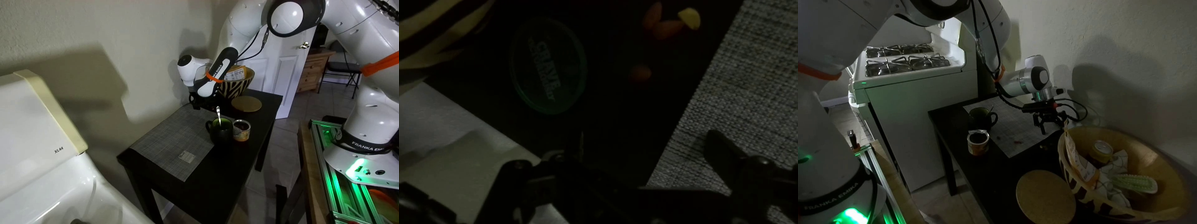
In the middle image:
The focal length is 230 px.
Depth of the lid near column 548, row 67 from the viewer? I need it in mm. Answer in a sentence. The camera is 219 millimeters from the lid near column 548, row 67.
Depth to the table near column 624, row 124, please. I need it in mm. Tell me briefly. Approximately 199 millimeters.
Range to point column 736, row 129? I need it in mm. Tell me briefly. Looks like 159 millimeters.
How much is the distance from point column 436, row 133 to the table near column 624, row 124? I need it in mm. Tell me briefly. Just about 255 millimeters.
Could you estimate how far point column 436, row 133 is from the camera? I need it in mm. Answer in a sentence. It's about 299 millimeters away.
